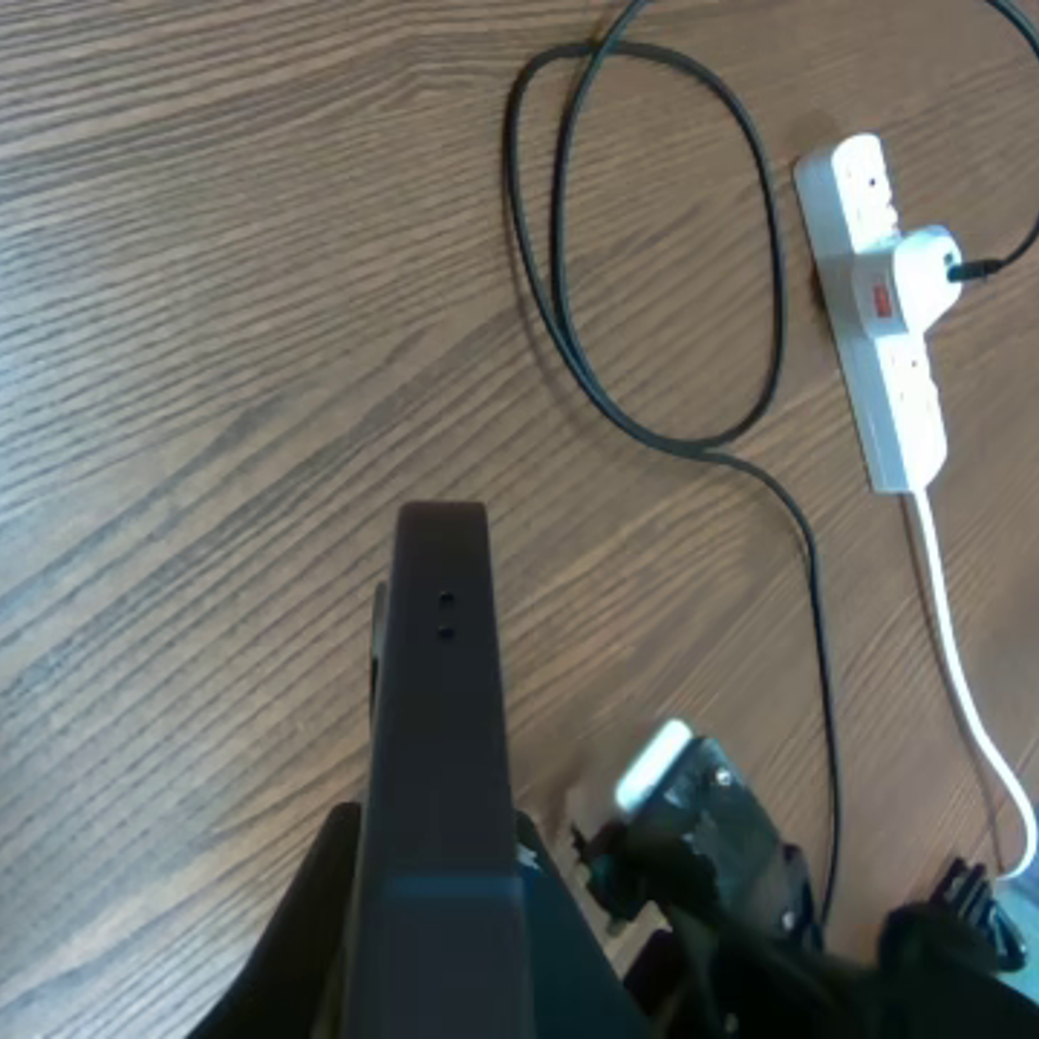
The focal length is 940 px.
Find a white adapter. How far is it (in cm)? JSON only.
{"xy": [887, 287], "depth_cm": 49.6}
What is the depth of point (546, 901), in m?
0.072
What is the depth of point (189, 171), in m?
0.302
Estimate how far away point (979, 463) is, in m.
0.673
